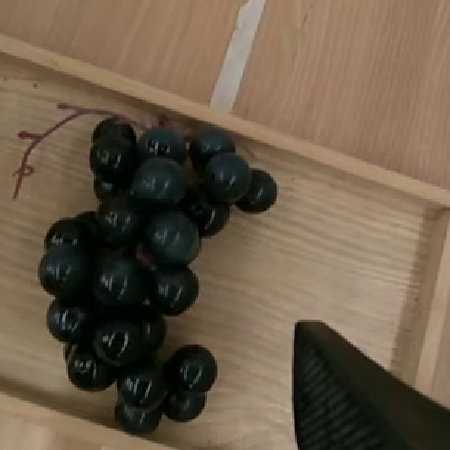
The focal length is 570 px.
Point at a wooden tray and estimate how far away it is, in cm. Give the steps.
Location: (353, 253)
Opposite edges: (98, 441), (212, 111)
Apparent span = √((212 - 98)² + (441 - 111)²) = 349 px
Actual span ≈ 15.8 cm
Depth = focal length × actual span / apparent span = 570 × 15.8 / 349 = 25.8 cm
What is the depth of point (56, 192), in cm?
27.7
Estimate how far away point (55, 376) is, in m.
0.260
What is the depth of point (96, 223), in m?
0.241
